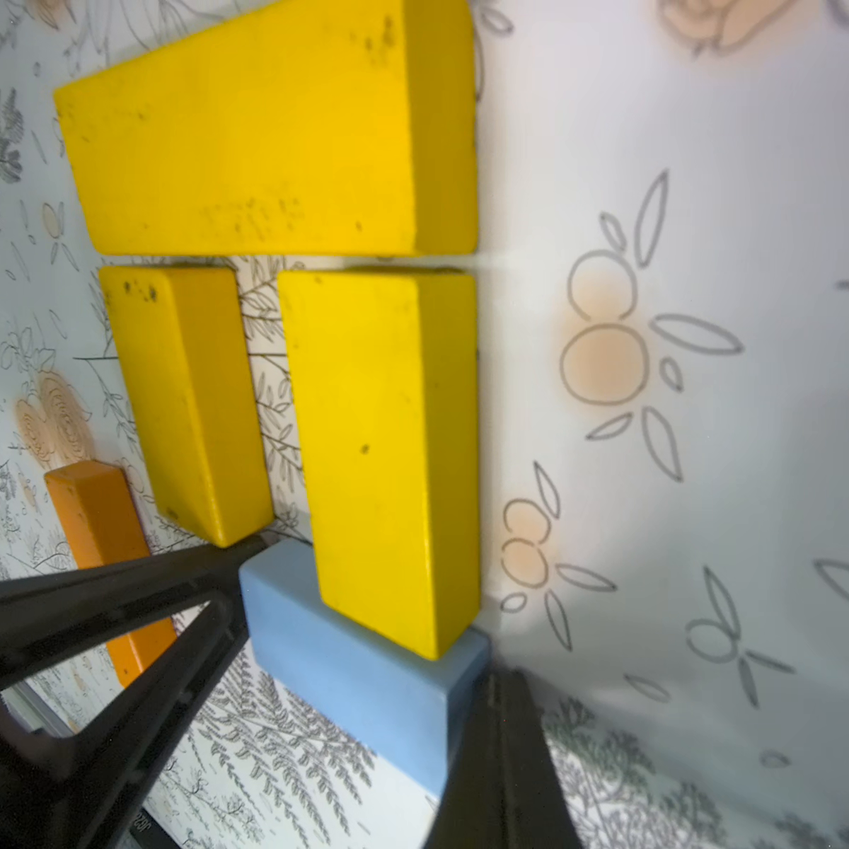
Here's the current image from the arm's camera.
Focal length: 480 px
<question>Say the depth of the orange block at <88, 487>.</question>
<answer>That's 15.7 cm.</answer>
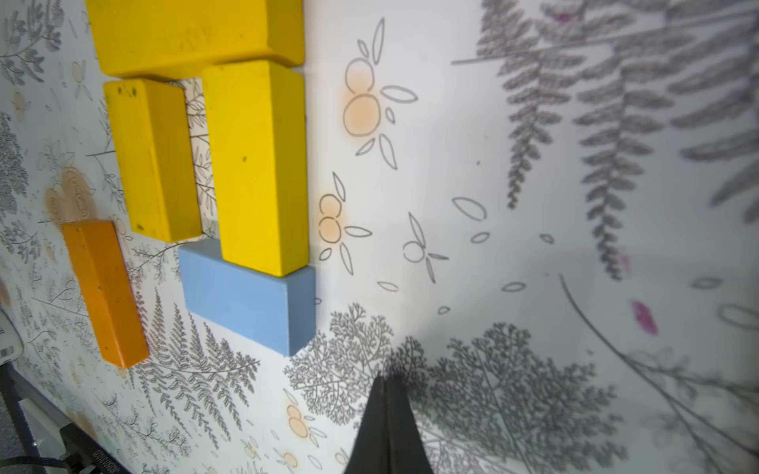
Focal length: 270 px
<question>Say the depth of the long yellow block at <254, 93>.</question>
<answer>That's 7.8 cm.</answer>
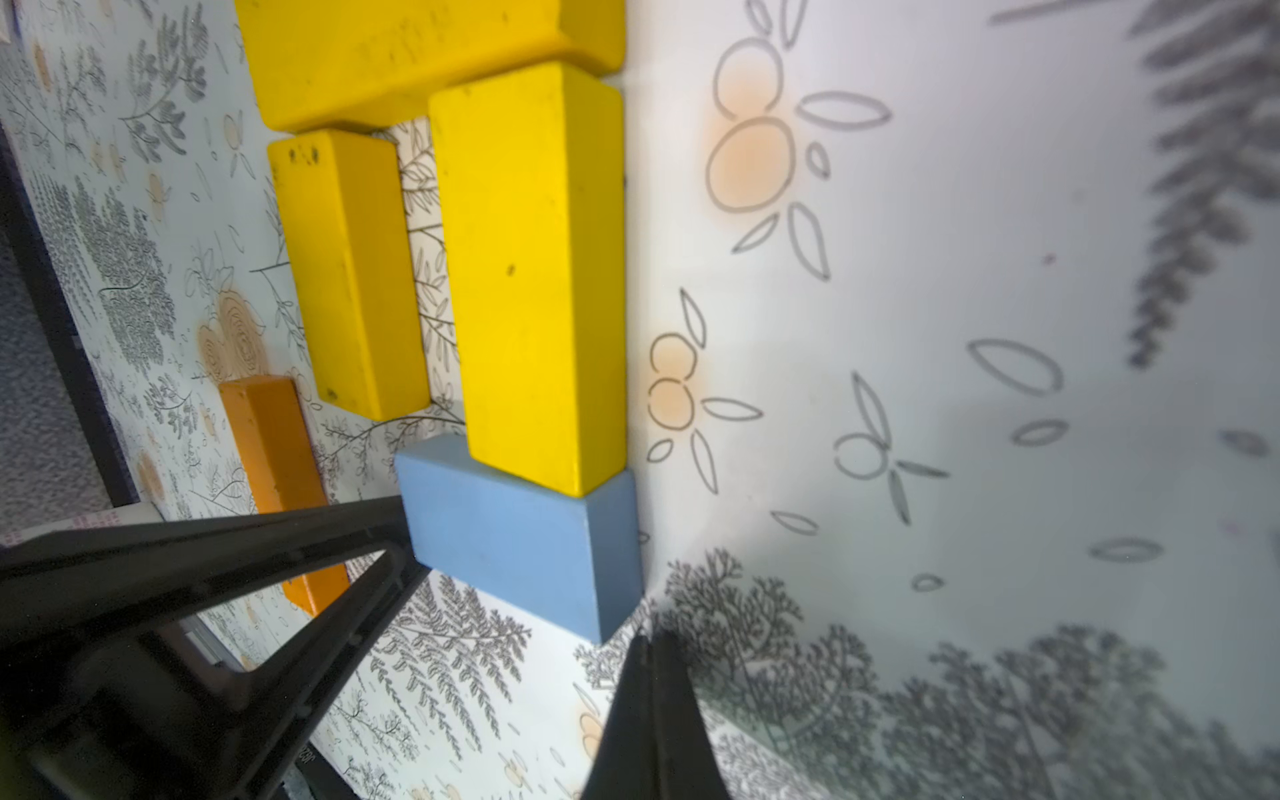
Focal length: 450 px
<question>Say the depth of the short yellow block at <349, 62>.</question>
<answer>That's 8.2 cm.</answer>
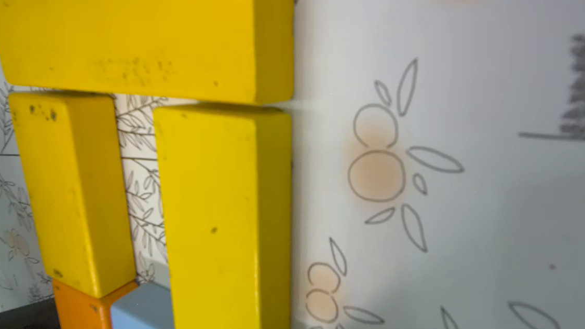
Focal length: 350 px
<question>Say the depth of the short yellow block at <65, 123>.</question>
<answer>That's 9.7 cm.</answer>
